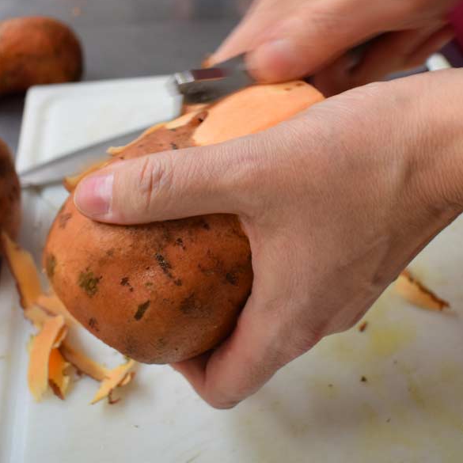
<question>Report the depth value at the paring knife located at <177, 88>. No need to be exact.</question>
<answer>17 in</answer>
